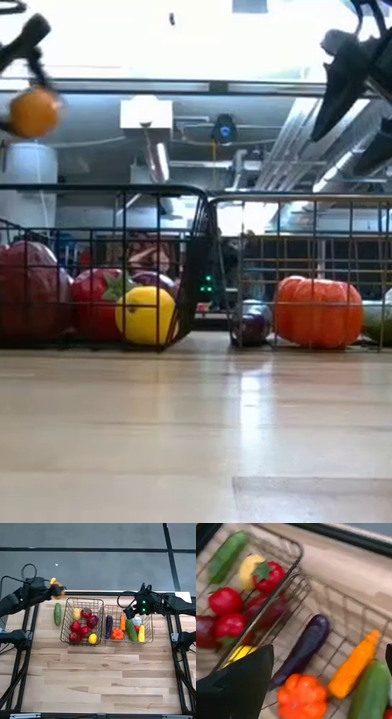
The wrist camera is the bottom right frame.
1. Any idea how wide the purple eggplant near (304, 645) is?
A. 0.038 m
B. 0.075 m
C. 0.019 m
A. 0.038 m
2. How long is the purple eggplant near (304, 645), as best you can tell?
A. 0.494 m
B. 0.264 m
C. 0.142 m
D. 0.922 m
C. 0.142 m
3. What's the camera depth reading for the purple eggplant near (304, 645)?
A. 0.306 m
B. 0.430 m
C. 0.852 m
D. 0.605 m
A. 0.306 m
